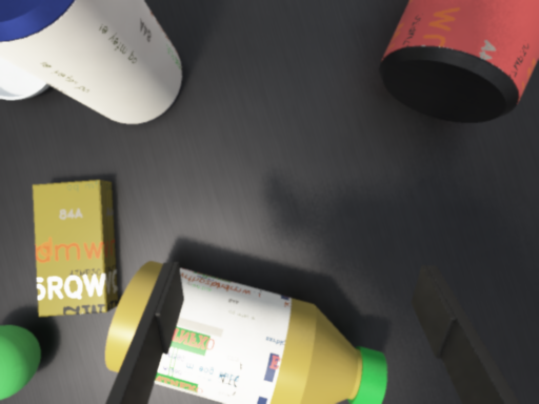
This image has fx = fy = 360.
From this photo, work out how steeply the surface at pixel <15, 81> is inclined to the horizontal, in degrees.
0 deg
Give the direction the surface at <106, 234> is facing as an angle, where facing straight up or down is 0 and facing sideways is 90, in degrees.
88 deg
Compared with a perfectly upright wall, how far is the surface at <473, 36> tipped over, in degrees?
81 deg
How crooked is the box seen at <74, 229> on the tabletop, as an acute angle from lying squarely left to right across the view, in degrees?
86 deg
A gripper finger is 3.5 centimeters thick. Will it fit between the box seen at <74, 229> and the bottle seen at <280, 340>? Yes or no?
no
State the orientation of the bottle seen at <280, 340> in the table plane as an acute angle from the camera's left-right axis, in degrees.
15 deg
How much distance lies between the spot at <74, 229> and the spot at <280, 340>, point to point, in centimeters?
14.6 centimeters
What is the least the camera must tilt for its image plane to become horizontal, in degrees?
3 deg
